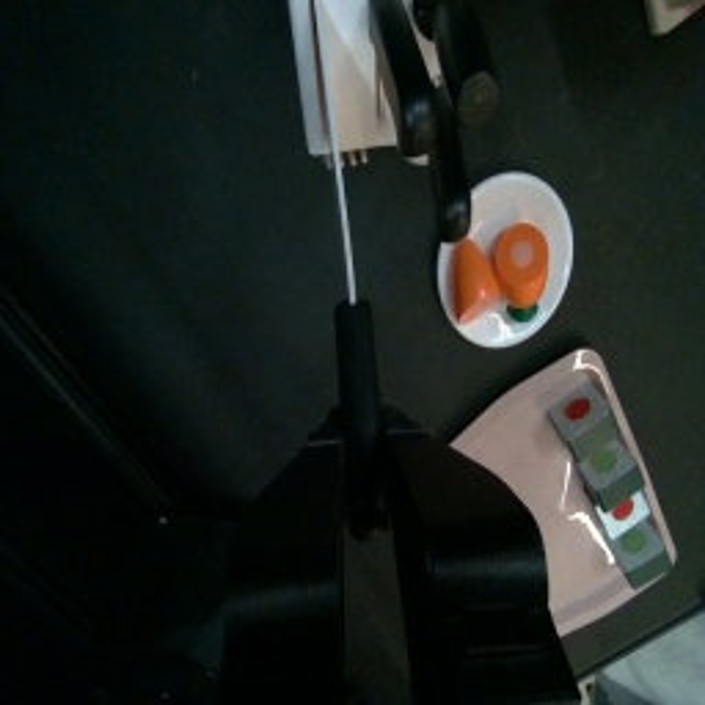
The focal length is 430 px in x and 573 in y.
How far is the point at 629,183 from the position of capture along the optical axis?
0.296 metres

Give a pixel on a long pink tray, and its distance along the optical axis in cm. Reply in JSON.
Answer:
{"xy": [524, 455], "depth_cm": 36.7}

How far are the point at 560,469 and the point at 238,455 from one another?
0.917 ft

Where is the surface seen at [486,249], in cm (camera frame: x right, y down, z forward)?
(9.3, -5.6, 30.4)

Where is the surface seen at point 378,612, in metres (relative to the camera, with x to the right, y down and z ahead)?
(0.025, 0.195, 0.434)

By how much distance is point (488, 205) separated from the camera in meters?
0.295

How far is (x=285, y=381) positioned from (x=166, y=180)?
142mm

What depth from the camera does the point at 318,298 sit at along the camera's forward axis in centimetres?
32.9

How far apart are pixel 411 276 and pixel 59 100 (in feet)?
0.846

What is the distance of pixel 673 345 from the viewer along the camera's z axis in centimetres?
33.4

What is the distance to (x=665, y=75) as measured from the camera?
27.4cm

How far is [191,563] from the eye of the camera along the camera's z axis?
15.18 inches

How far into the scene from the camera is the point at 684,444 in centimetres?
36.4

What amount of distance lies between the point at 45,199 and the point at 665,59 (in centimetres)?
42.6

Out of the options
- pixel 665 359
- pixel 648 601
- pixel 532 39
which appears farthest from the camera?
pixel 648 601

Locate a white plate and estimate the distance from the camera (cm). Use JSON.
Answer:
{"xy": [538, 196], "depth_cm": 29.4}

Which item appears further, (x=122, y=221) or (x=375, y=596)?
(x=375, y=596)

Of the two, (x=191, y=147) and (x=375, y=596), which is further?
(x=375, y=596)

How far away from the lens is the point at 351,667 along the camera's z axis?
1.517 ft
